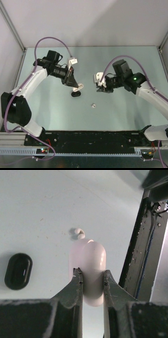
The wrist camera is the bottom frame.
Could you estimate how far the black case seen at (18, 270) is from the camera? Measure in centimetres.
The black case seen at (18, 270) sits about 26.2 centimetres away.

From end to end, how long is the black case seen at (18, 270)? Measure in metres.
I'd put the black case seen at (18, 270) at 0.065 metres.

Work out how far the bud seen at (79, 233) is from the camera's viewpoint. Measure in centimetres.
That's 35.4 centimetres.

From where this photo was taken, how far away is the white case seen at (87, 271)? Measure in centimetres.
13.3 centimetres, roughly.

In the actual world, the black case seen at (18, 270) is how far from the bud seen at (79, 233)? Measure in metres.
About 0.155 metres.

